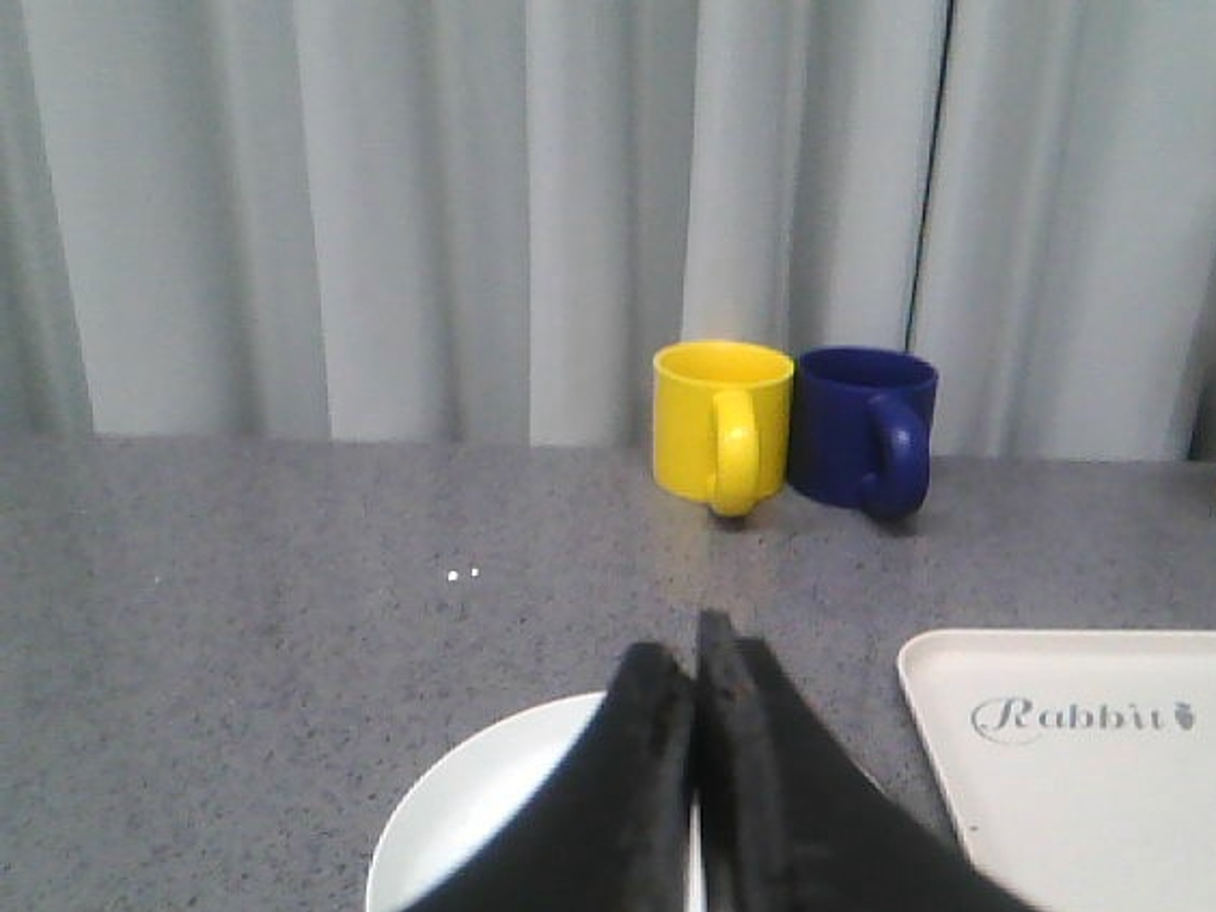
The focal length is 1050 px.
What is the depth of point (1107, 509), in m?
0.66
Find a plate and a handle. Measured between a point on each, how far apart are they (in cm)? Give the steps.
Plate: at (477, 788), depth ≈ 40.2 cm
Handle: at (736, 425), depth ≈ 60.0 cm
Gap in the image plane ≈ 18.0 cm
Depth gap = 60.0 − 40.2 = 19.8 cm
Total distance = √(gap in the image plane² + depth gap²) = √(18.0² + 19.8²) = 26.8 cm
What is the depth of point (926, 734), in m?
0.43
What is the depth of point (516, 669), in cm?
48.8
